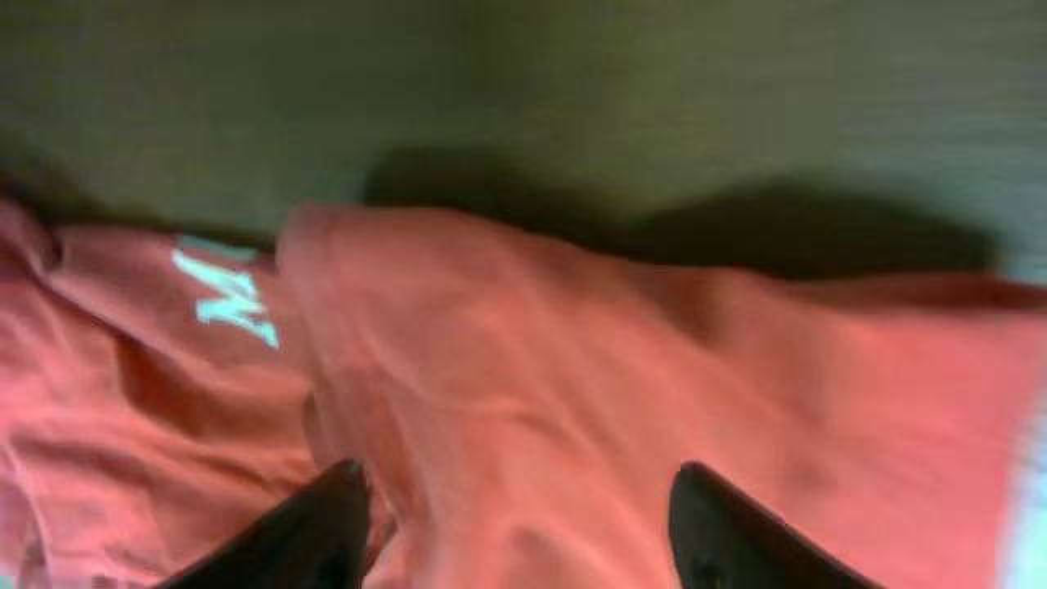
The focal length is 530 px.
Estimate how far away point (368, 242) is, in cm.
16.5
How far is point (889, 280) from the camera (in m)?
0.135
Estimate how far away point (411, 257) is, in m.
0.162
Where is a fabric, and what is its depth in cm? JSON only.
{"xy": [848, 442], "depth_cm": 13.9}
